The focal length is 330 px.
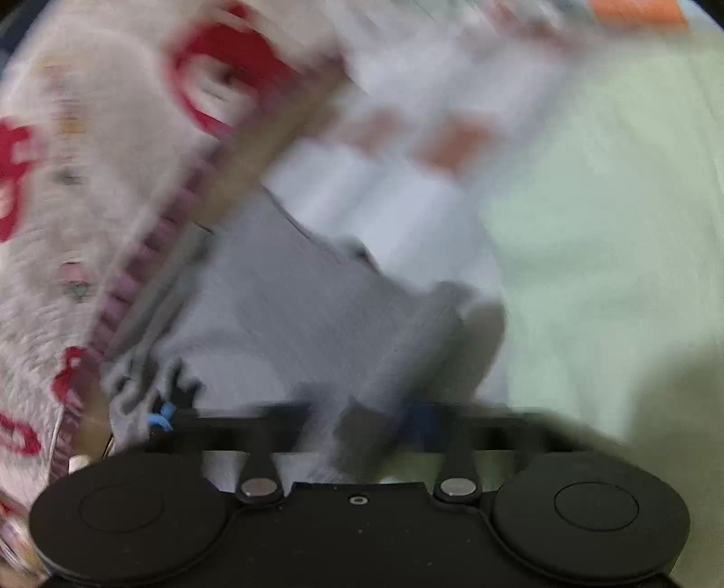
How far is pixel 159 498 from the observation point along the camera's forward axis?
0.048 metres

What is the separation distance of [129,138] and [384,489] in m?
0.567

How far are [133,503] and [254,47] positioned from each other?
56.2 centimetres

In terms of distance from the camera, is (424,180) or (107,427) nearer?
(424,180)

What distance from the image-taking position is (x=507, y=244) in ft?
0.626

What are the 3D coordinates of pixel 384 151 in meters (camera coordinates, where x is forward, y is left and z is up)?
(0.333, -0.027, 0.176)

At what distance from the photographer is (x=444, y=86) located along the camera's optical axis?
321 mm

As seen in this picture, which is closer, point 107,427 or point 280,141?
point 280,141

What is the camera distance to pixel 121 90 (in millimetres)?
330

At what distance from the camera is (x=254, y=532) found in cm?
4.6

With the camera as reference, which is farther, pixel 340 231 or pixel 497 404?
pixel 340 231

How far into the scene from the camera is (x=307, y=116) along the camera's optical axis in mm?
488

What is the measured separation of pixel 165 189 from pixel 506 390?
532 mm

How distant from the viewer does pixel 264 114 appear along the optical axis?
42.5 cm

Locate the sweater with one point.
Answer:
(299, 317)

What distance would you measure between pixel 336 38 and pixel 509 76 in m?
0.326

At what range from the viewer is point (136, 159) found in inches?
15.73

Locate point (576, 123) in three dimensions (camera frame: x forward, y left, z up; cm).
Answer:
(18.4, -16.2, 14.4)
